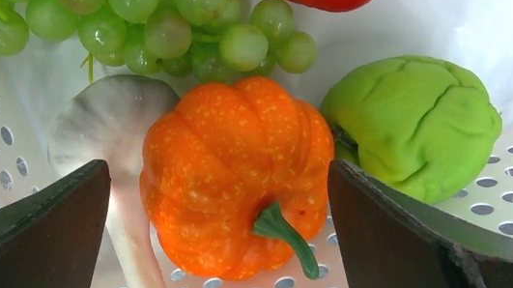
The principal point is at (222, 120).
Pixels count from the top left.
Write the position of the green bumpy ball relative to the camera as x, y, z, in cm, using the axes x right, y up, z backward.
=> (6.9, 0.4, -15.6)
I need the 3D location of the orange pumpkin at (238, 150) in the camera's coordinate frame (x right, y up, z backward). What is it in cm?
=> (0.5, -1.0, -14.4)
